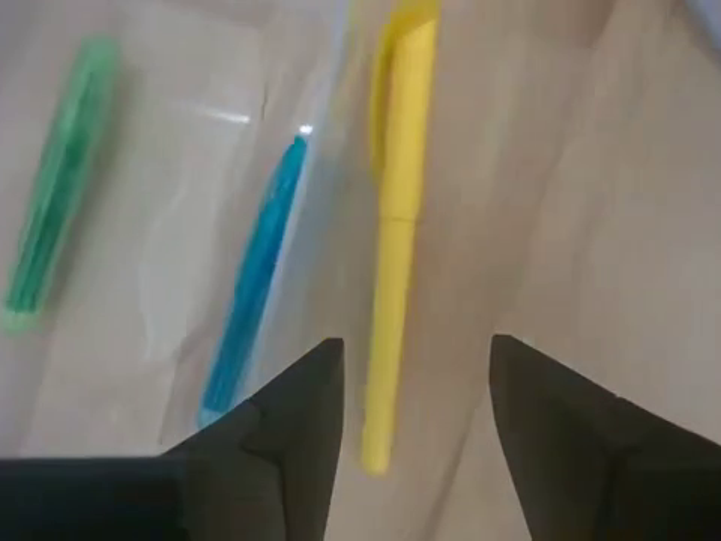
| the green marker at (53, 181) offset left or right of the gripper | 11 cm left |
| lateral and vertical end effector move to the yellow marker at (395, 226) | 0 cm left and 2 cm up |
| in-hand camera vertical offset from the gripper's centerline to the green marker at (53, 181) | 3 cm up |
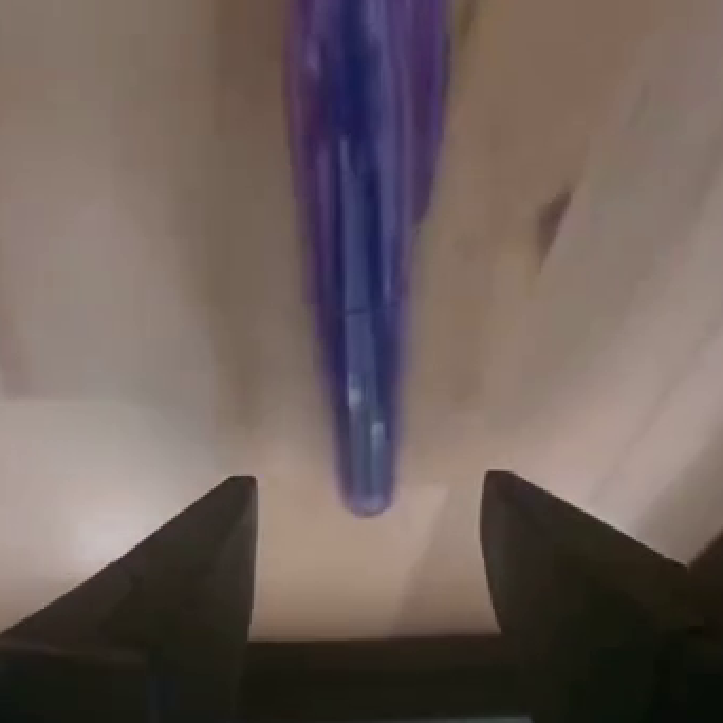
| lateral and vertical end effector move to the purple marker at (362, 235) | 0 cm left and 4 cm up |
